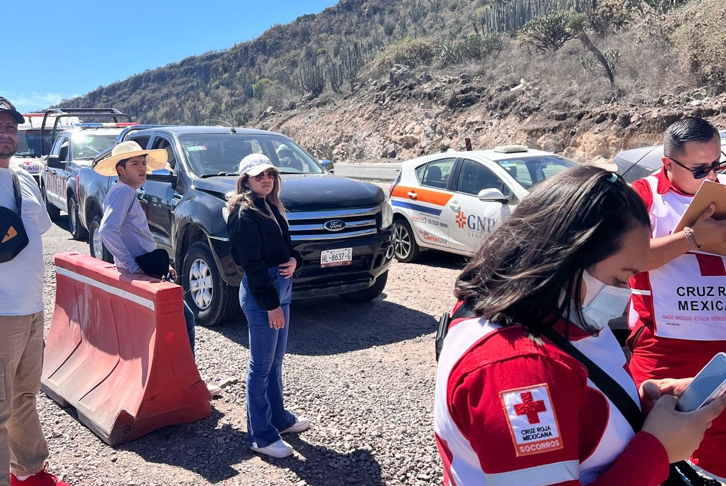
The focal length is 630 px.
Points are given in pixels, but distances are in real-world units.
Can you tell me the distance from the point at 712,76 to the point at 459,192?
13.9 metres

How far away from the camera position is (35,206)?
3.25m

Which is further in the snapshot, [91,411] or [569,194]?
[91,411]

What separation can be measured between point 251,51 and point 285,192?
66.8 metres

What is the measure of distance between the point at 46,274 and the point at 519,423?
30.4 feet

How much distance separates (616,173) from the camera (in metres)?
1.56

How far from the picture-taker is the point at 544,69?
85.4 feet

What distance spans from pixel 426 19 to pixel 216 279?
47.8 metres

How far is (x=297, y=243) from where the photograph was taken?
6.07 meters

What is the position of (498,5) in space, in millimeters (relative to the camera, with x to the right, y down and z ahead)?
(7799, -13679, 36469)

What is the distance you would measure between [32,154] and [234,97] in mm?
40742

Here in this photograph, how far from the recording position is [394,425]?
13.7ft

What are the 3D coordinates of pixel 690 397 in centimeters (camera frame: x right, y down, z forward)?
(82, 39, 158)

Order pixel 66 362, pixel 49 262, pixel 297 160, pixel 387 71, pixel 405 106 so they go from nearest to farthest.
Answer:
1. pixel 66 362
2. pixel 297 160
3. pixel 49 262
4. pixel 405 106
5. pixel 387 71

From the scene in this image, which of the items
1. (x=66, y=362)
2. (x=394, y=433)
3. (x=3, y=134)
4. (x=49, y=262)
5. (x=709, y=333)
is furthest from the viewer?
(x=49, y=262)

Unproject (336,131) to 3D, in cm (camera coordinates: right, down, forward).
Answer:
(-144, -611, 3453)

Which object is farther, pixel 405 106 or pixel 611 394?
pixel 405 106

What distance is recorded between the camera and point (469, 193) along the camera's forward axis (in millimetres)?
8461

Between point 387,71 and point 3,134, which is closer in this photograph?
point 3,134

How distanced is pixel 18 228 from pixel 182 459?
66.1 inches

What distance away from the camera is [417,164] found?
9594 millimetres

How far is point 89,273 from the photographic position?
493 centimetres

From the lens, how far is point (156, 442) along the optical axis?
4.04 m
